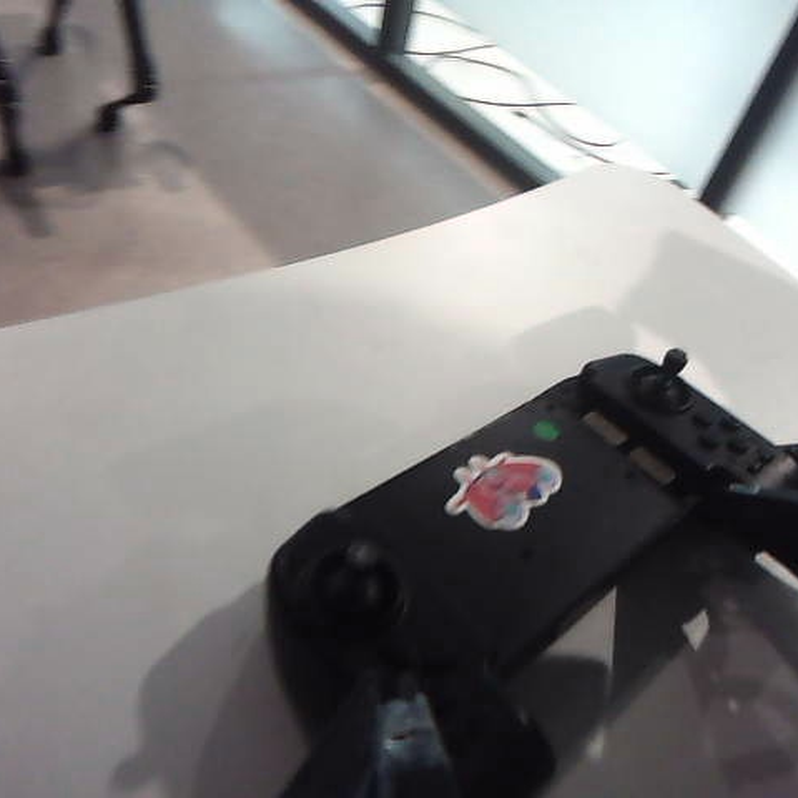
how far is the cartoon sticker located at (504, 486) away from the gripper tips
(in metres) 0.201
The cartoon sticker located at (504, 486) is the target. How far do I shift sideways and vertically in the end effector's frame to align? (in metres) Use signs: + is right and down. (0.026, 0.092)
